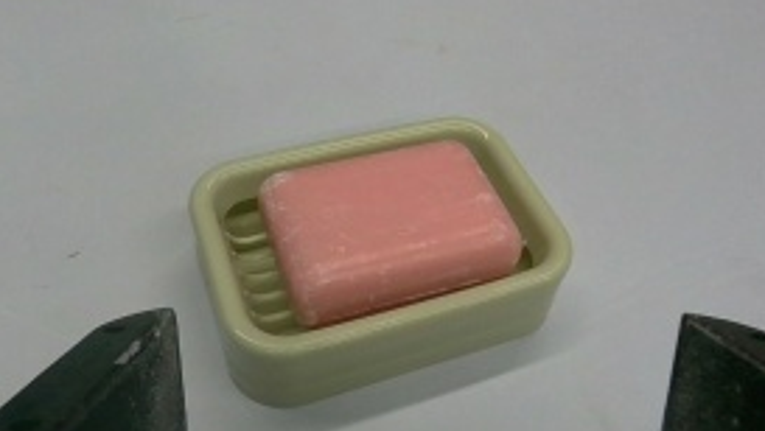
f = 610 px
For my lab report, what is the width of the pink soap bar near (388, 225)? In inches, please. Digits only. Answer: 2.9
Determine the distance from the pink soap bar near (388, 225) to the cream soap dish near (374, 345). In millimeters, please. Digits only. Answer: 38
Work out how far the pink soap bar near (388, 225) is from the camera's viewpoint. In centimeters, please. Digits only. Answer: 19.4
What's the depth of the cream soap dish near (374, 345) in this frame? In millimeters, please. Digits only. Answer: 192
